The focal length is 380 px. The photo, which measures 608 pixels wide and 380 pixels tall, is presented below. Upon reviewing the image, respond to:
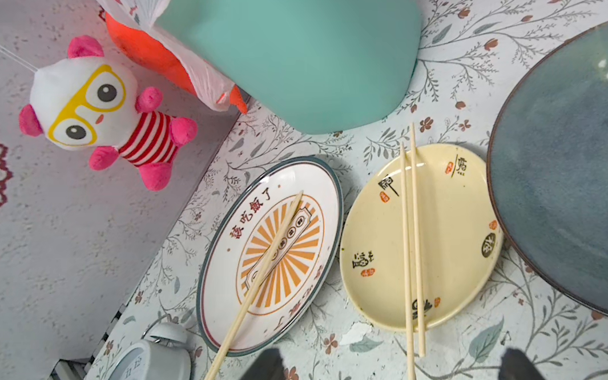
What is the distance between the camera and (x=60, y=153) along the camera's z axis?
2.129 ft

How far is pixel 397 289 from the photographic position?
309mm

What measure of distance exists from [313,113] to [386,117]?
84mm

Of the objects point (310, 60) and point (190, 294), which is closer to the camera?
point (310, 60)

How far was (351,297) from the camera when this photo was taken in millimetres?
321

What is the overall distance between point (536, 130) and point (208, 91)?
0.33m

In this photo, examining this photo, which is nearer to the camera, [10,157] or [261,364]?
[261,364]

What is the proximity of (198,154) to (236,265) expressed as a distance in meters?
0.27

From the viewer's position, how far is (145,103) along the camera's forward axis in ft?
1.97

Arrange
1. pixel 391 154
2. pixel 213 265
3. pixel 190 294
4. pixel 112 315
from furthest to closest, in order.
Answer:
pixel 112 315 > pixel 190 294 > pixel 213 265 > pixel 391 154

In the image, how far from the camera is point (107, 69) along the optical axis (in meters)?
0.56

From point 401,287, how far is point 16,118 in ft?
1.89

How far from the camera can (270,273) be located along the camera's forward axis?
0.43m

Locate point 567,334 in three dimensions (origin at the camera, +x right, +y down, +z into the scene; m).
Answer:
(0.161, 0.084, 0.212)

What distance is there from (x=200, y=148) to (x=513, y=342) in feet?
1.86

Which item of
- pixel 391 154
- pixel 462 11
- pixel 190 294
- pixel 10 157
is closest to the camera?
pixel 391 154

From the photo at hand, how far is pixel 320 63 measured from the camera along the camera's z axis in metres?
0.37

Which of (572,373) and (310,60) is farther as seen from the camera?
(310,60)

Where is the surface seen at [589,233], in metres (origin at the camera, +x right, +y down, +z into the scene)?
(0.183, 0.027, 0.215)

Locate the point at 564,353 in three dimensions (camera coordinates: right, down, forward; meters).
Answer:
(0.157, 0.093, 0.210)

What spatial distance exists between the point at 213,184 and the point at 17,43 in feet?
0.95

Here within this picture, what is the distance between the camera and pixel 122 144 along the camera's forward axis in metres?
0.60

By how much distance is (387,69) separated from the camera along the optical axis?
1.281 feet
